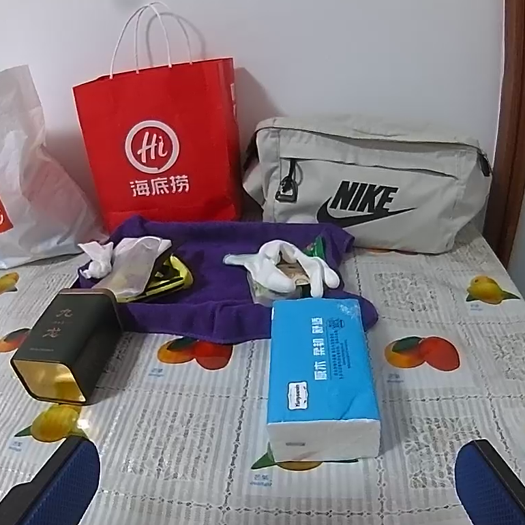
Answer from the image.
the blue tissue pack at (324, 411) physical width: 8 centimetres.
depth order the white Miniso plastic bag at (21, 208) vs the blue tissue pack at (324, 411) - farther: The white Miniso plastic bag.
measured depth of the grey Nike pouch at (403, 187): 56 centimetres.
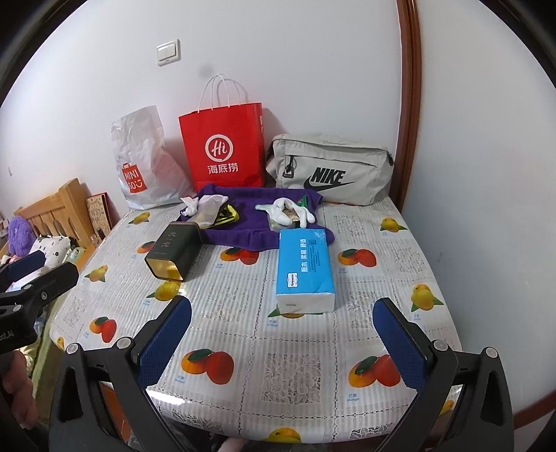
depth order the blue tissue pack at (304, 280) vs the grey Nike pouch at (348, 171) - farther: The grey Nike pouch.
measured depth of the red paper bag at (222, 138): 55 centimetres.
